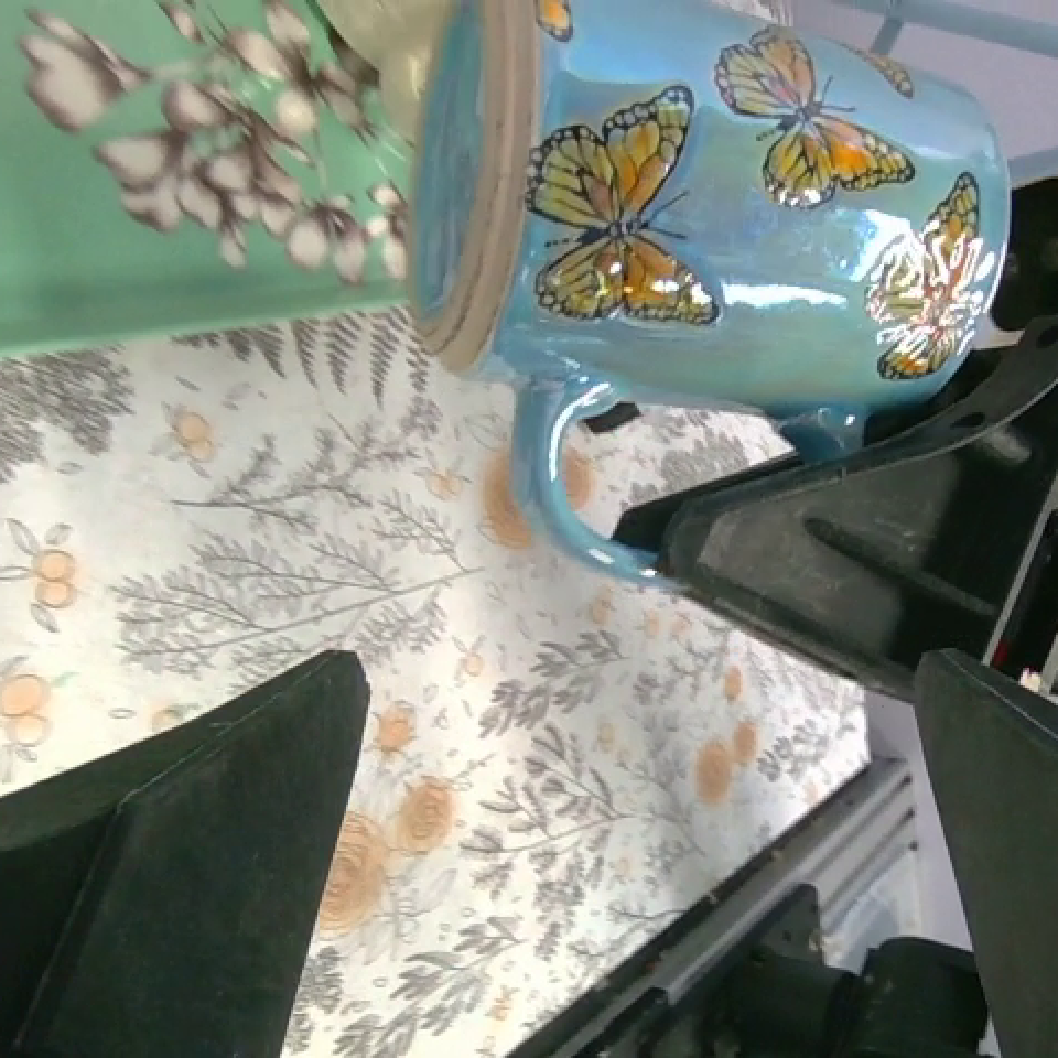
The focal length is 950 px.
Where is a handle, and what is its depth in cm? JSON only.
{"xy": [560, 402], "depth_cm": 19.3}
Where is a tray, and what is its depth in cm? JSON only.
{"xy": [60, 175], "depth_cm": 27.1}
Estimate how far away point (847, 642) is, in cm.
21.3
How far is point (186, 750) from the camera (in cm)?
9.8
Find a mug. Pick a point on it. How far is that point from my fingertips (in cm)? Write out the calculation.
Where the fingertips would meet: at (645, 659), depth ≈ 14.9 cm
Mug: at (715, 197), depth ≈ 17.2 cm
Forward = object depth − fingertip depth = 17.2 − 14.9 = 2.3 cm
Right of the fingertips ≈ 1.2 cm
Down from the fingertips ≈ -8.1 cm
Straight-line distance = √(forward² + right² + down²) = √(2.3² + 1.2² + (-8.1)²) = 8.5 cm
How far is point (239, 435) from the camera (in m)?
0.318
